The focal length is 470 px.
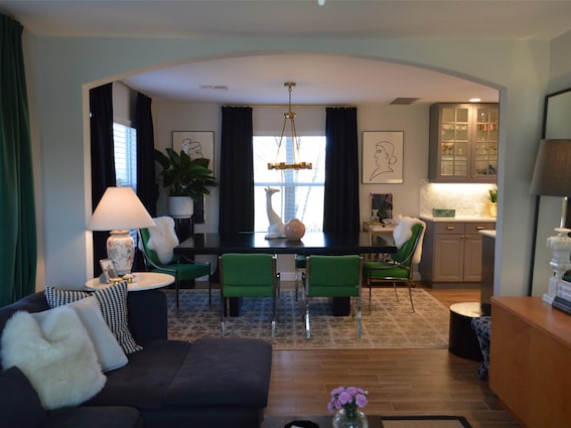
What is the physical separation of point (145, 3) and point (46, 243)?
1.90 meters

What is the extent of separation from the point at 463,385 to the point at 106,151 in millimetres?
3752

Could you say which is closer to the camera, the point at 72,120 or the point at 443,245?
the point at 72,120

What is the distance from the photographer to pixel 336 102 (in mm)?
6495

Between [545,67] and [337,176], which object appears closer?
[545,67]

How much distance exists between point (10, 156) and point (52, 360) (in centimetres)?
146

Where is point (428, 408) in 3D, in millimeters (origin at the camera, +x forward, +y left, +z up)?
(2978, -910, -1237)

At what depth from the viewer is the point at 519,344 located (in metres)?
2.64

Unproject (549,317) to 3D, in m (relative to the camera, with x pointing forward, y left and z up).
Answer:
(2.55, -1.44, -0.57)

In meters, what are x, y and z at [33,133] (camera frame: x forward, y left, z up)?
(3.45, 1.82, 0.58)

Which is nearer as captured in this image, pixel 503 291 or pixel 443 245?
pixel 503 291

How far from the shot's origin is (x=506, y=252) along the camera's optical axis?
3697 mm

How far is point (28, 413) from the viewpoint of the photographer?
6.30 ft

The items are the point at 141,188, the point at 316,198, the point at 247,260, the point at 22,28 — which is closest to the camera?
the point at 22,28

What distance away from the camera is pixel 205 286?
21.5ft

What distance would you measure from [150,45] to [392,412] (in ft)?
10.2

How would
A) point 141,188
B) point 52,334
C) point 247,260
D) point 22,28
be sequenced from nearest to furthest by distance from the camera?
point 52,334
point 22,28
point 247,260
point 141,188

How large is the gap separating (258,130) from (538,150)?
4.06 metres

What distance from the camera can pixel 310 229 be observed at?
689 cm

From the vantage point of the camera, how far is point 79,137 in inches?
140

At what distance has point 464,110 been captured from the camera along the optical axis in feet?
21.1

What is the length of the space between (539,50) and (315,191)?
3717 millimetres

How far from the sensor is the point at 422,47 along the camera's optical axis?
3602 mm
